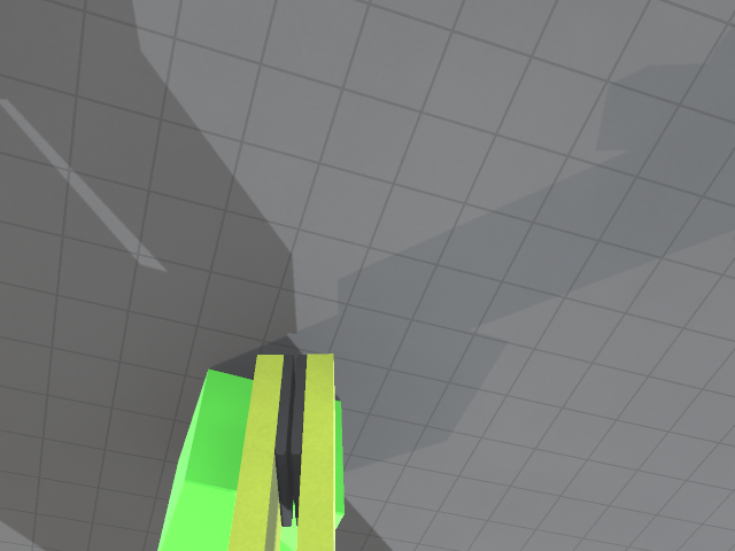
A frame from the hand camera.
Estimate the distance between the camera and the cube at <219, 470>. Give it in cm.
about 14.0 cm
Quick one: depth of the spot at pixel <75, 129>? Give it in cm.
about 12.9 cm
Please estimate how far the spot at pixel <75, 129> lies from the cube at <219, 470>. Give it in cm.
about 7.5 cm
If I'm looking through this camera, how far away is the spot at pixel <350, 510>? Give it in cm.
about 19.6 cm
